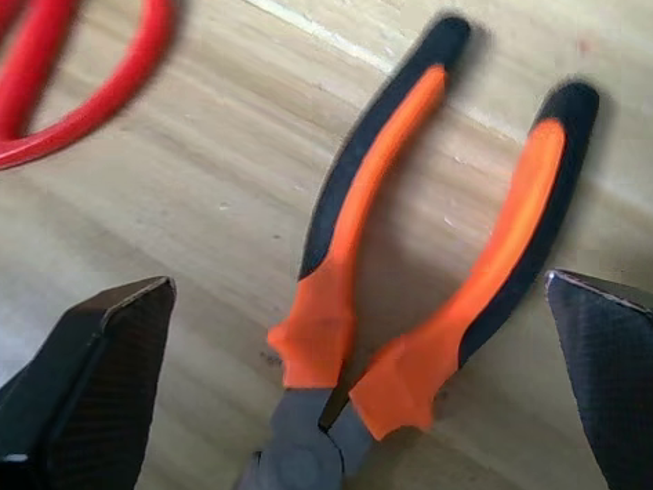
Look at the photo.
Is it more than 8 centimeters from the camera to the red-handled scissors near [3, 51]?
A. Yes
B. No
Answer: A
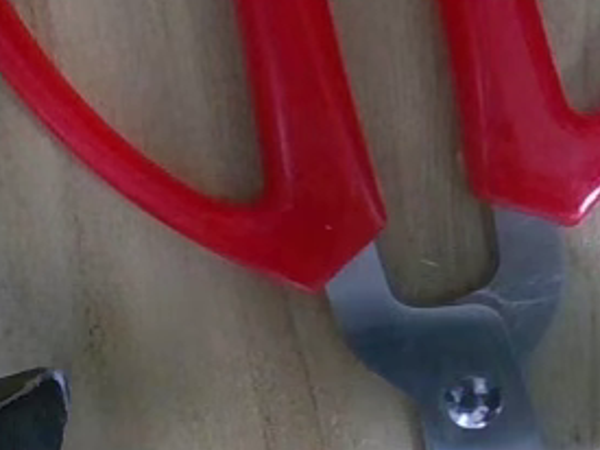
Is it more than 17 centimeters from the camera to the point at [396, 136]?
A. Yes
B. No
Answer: B
